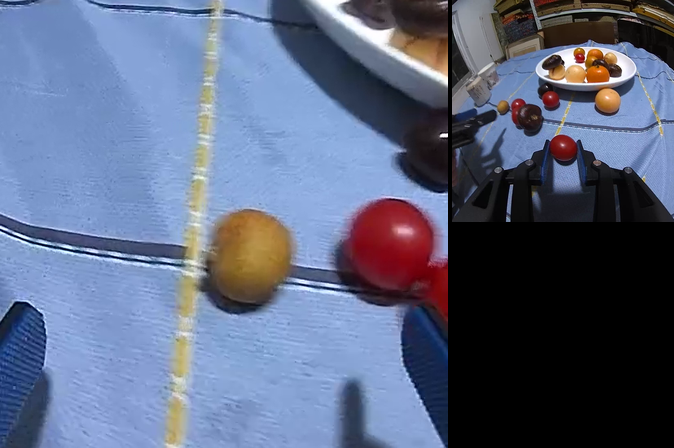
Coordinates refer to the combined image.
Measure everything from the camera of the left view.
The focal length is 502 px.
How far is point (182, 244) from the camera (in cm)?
17.5
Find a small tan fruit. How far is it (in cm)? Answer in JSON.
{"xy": [250, 256], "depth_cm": 14.8}
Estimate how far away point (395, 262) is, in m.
0.149
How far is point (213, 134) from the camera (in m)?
0.212
